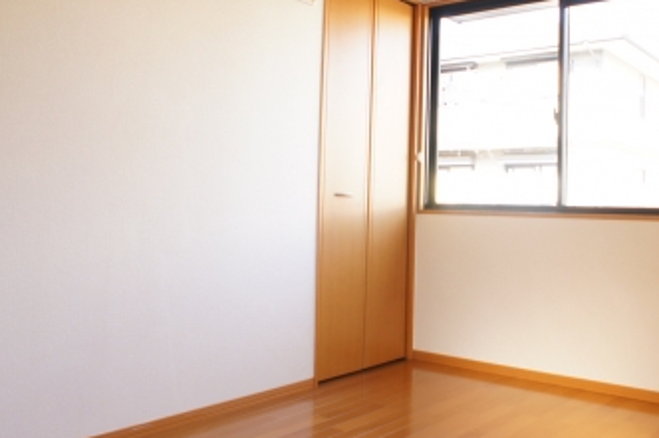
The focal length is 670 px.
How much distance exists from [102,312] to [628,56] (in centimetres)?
293

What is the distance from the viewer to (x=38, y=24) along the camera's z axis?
8.40 ft

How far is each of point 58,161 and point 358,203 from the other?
1780 mm

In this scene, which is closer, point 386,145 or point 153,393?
point 153,393

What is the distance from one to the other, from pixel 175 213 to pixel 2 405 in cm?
95

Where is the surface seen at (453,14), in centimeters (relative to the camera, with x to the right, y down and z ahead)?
(82, -134, 429)

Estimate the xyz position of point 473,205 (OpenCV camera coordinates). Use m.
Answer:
(0.91, -0.09, 4.16)

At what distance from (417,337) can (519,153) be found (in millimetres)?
1347

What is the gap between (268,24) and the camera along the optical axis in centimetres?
338

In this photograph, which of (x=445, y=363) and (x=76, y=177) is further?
(x=445, y=363)

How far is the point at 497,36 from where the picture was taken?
163 inches

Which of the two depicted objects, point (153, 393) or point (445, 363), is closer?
point (153, 393)

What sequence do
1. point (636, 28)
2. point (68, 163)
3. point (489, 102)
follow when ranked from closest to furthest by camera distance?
1. point (68, 163)
2. point (636, 28)
3. point (489, 102)

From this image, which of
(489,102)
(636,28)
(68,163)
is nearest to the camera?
(68,163)

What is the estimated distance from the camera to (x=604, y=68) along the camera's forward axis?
3619 mm

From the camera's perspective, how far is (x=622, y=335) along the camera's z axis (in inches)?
133

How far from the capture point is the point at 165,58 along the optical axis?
116 inches

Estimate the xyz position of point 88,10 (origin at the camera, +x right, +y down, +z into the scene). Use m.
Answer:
(-0.91, -0.80, 2.70)

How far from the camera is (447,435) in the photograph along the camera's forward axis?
9.39 ft

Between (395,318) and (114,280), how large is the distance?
195cm

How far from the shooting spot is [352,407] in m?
3.30

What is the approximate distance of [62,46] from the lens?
263 cm

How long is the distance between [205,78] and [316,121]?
0.74 meters
